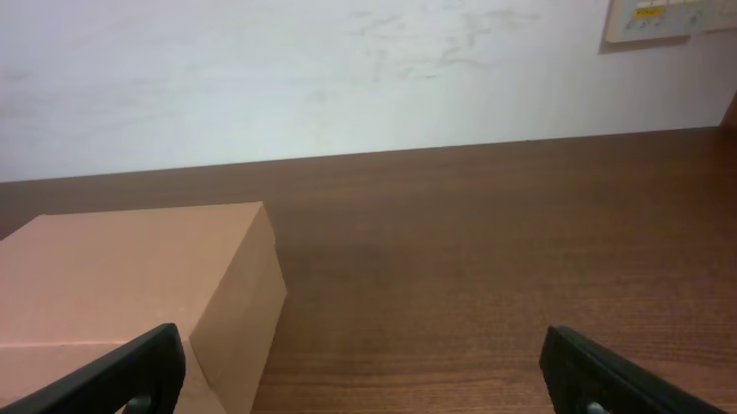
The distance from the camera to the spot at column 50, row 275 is 9.4 inches.
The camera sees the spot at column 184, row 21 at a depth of 20.5 inches.
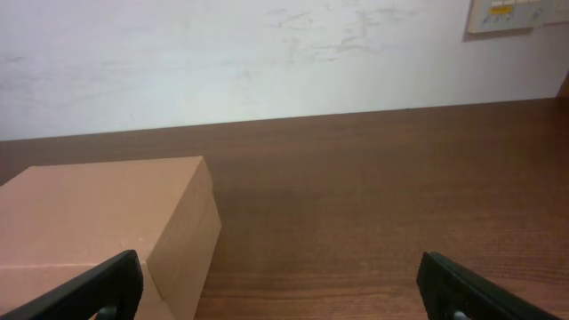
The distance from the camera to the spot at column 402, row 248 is 11.6 inches.
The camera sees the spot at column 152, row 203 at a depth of 9.3 inches.
